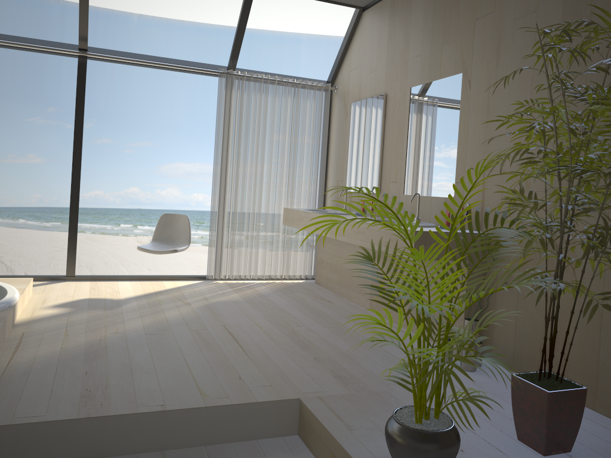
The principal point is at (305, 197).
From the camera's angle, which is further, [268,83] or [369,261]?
[268,83]

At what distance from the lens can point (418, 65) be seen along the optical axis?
4.15 meters

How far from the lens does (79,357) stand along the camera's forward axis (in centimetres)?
283

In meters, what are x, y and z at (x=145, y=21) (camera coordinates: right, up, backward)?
(-4.47, 4.90, -14.73)

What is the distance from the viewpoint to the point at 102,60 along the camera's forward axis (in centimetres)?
490

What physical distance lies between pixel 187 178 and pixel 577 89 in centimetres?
1379

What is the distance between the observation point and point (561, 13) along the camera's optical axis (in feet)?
9.39

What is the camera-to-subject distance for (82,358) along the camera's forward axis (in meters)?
2.82

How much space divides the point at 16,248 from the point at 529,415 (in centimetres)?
1424

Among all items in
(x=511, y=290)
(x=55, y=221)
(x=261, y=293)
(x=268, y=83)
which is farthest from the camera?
(x=55, y=221)

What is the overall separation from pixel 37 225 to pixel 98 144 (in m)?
2.64

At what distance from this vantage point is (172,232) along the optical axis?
4.86 meters

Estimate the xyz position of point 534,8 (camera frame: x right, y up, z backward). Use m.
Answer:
(1.32, 1.09, -3.05)

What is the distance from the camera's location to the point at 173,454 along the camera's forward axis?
2.22 m

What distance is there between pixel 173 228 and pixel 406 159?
2202 millimetres

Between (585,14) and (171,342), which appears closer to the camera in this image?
(585,14)

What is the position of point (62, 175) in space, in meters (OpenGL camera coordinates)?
(-6.49, 0.60, -14.09)

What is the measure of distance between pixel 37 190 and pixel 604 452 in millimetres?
14347

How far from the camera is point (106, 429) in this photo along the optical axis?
7.09ft

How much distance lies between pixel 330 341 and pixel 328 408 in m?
1.05

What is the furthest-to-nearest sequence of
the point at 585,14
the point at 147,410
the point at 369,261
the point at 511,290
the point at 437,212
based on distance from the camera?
the point at 437,212 > the point at 511,290 > the point at 585,14 > the point at 147,410 > the point at 369,261

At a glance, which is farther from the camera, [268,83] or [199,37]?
[199,37]

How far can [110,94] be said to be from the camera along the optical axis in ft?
47.6
